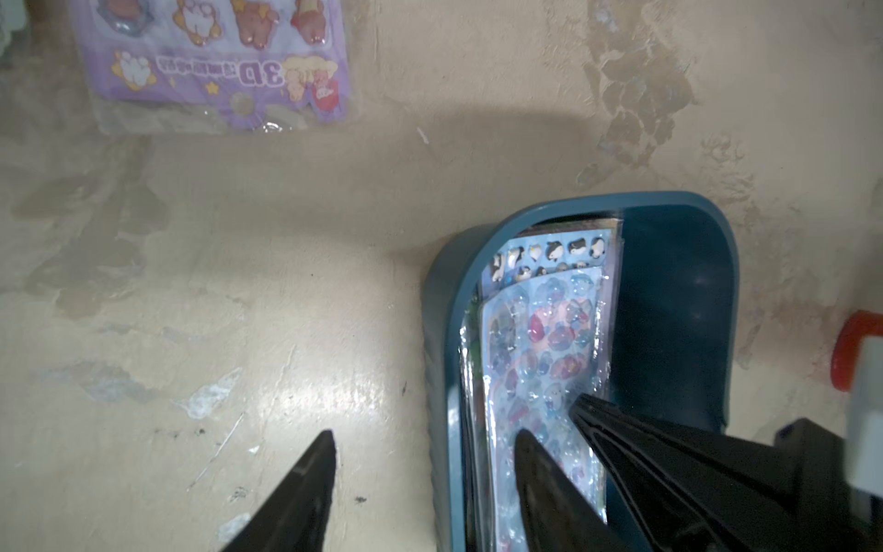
- Describe the move, relative to the hand, that would put the fingertips at the lilac sheet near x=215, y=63.
- In the end effector's own frame, reaching the lilac sheet takes a move of 3.5 inches left, 4.0 inches up and 3.5 inches forward.
